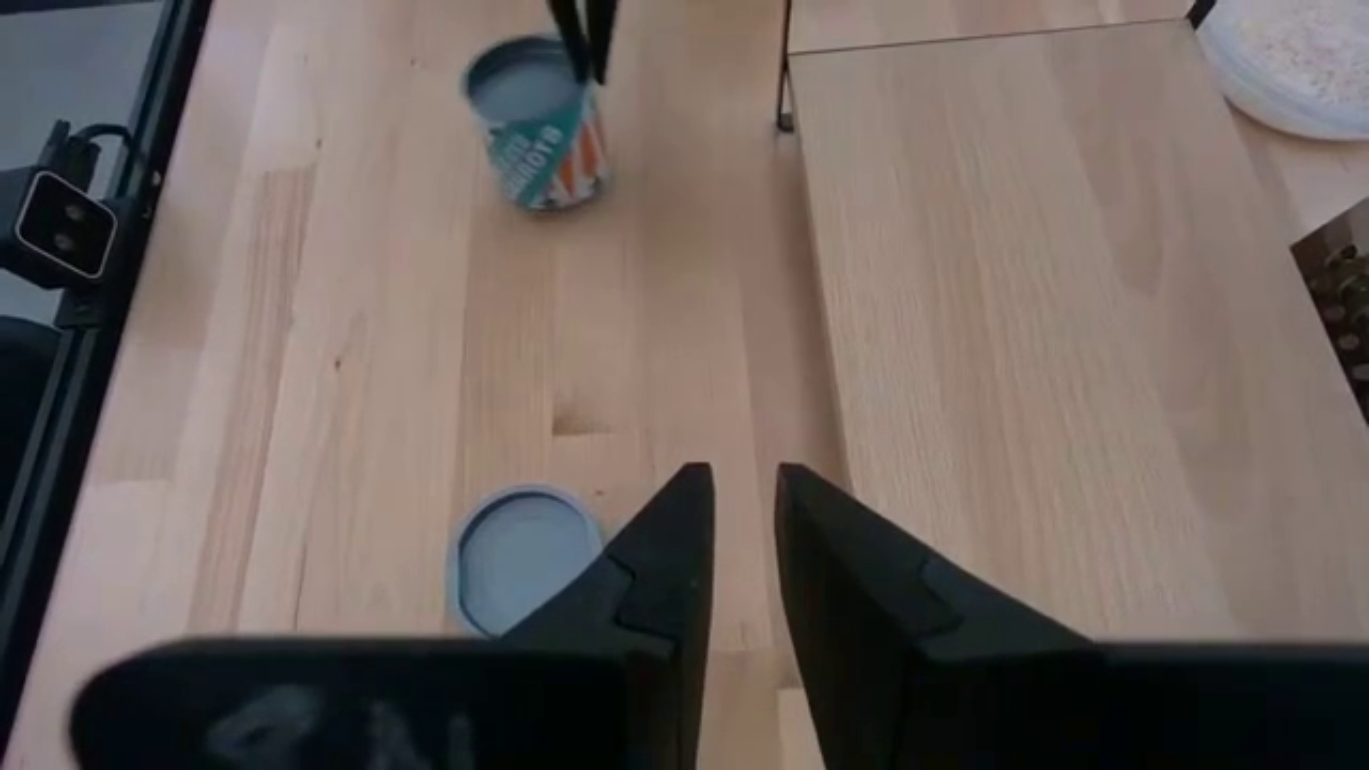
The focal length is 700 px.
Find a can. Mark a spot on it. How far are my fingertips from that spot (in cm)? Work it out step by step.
Where the fingertips would meet: at (749, 503), depth ≈ 10.9 cm
Can: at (535, 108), depth ≈ 31.8 cm
Forward = object depth - fingertip depth = 31.8 - 10.9 = 20.9 cm
Right of the fingertips ≈ -7.8 cm
Down from the fingertips ≈ -14.6 cm
Distance = sqrt(forward^2 + right^2 + down^2) = sqrt(20.9^2 + (-7.8)^2 + (-14.6)^2) = 26.7 cm
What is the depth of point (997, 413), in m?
0.253
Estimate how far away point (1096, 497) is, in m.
0.239
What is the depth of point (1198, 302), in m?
0.270
